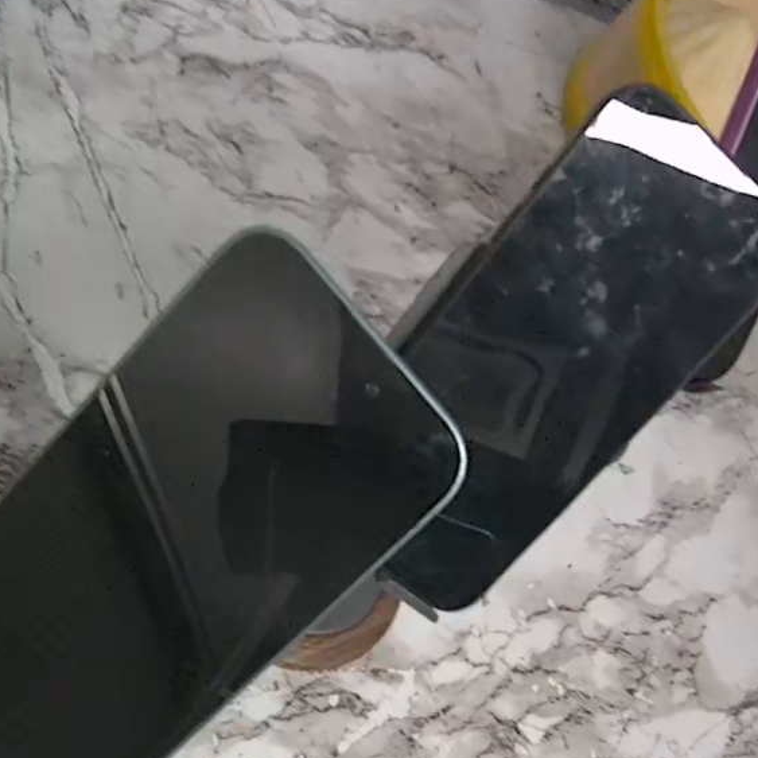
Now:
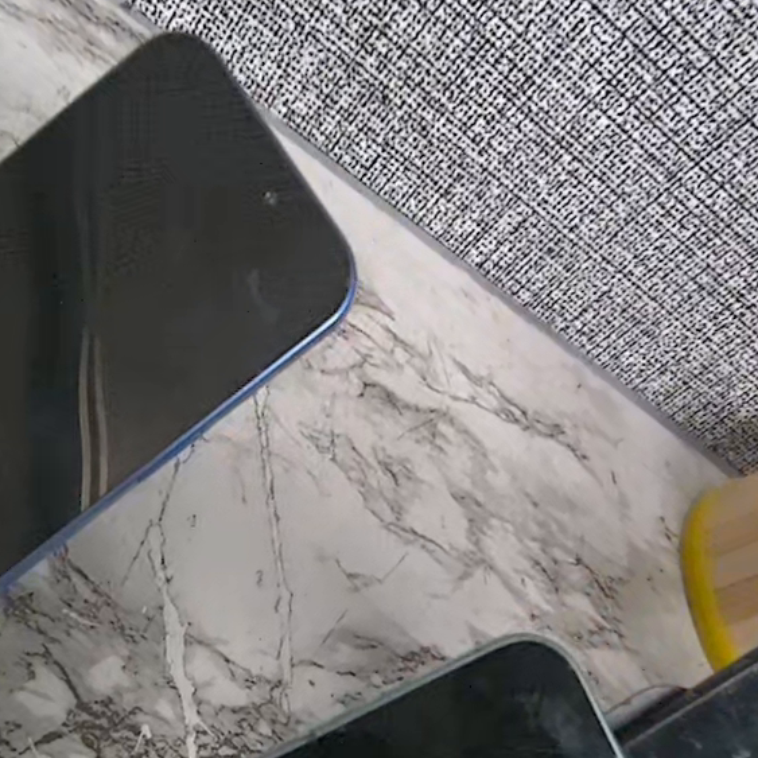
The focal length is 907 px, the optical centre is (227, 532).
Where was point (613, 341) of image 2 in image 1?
out of view
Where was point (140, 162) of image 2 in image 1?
out of view
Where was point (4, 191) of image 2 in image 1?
out of view
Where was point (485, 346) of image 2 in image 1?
out of view
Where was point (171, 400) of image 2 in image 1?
out of view
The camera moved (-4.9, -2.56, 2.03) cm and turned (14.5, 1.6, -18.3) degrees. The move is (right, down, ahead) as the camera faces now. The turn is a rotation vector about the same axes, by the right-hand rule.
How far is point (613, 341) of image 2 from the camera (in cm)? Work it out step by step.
Same point in image 1: out of view, so can't triangulate
Estimated depth ≈ 56.2 cm
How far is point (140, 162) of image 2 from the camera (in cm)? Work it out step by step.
Same point in image 1: out of view, so can't triangulate
Estimated depth ≈ 18.9 cm
